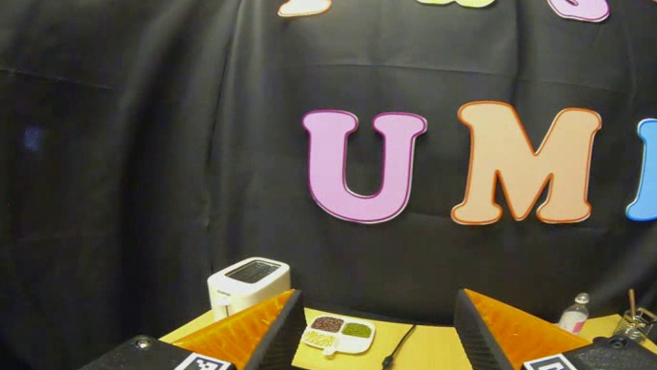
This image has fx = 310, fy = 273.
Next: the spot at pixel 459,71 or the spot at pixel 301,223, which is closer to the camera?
The spot at pixel 459,71
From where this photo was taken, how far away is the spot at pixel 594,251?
0.519 meters
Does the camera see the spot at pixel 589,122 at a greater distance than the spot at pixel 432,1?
No
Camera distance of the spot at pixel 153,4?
0.548 meters
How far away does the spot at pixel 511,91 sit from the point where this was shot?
0.538 meters
